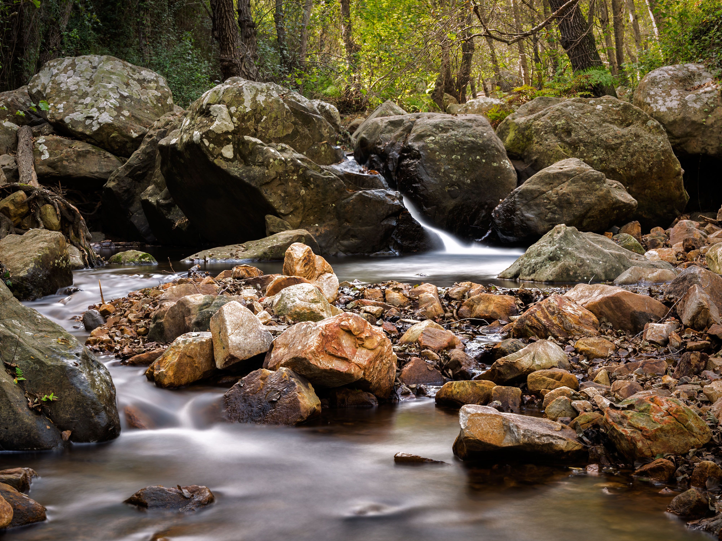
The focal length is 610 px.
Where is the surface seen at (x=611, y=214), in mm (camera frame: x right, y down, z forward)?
(4259, -949, 10629)

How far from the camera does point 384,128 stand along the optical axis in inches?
512

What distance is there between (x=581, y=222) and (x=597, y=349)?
636 centimetres

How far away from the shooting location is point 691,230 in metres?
9.93

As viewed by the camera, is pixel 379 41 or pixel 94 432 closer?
pixel 94 432

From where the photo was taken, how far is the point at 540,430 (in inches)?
125

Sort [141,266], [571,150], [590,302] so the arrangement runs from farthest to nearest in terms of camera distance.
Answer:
[571,150] → [141,266] → [590,302]

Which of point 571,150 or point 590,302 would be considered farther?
point 571,150

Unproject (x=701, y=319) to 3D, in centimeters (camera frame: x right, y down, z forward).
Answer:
(259, 37, 478)

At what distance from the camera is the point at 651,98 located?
13.1 m

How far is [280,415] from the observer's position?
12.3 ft

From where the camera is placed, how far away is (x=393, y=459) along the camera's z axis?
10.8 feet

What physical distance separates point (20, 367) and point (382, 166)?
10.2 metres

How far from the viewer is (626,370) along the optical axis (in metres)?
4.08

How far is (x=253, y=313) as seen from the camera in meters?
4.61

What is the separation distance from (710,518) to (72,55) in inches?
658

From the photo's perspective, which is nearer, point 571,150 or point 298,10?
point 571,150

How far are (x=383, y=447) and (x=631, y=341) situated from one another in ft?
8.05

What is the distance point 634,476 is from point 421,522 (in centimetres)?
108

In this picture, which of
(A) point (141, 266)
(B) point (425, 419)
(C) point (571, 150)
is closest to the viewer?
(B) point (425, 419)

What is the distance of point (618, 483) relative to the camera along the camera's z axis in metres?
2.92

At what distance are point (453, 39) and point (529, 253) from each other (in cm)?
294

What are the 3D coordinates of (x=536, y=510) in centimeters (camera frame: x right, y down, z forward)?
(77, 106, 273)
